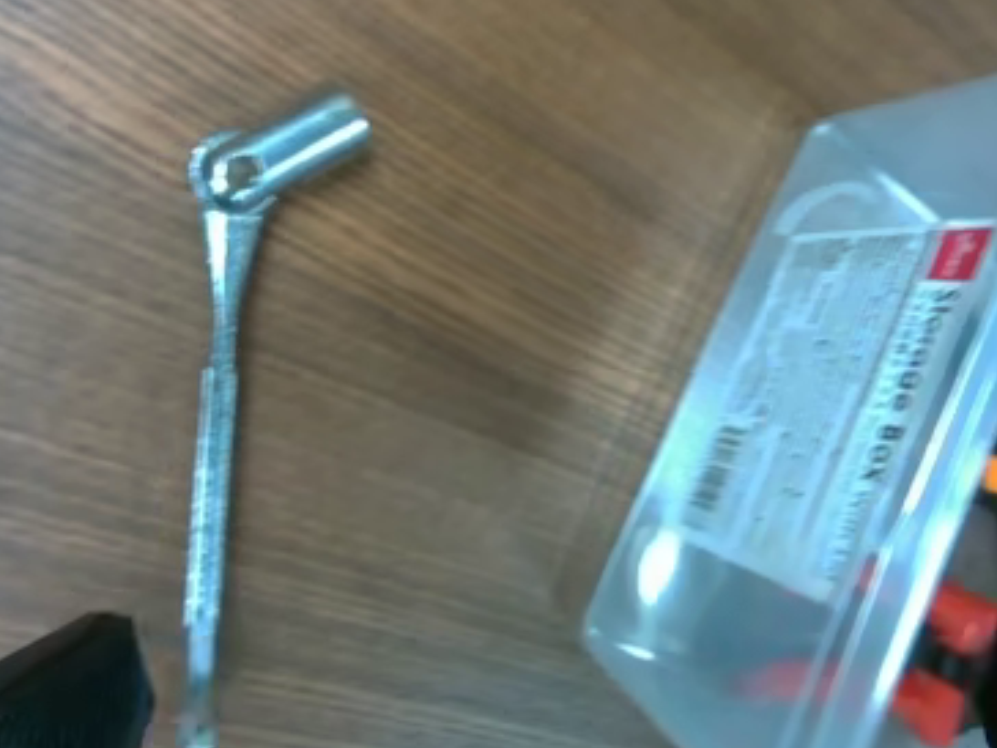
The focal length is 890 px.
In the left-right direction, how far is the metal wrench at pixel (250, 163) from the fingers?
[A] left: 6.1 centimetres [B] right: 6.1 centimetres
Answer: [A] left: 6.1 centimetres
Quick check: fingertips to the metal wrench at pixel (250, 163), along the approach axis, how far?
[A] 6.0 centimetres [B] 9.8 centimetres
Answer: [B] 9.8 centimetres
wrist cam: the metal wrench at pixel (250, 163) above or below the jaws' center line, how far
[A] down: 2.8 centimetres [B] up: 2.8 centimetres
Answer: [B] up: 2.8 centimetres
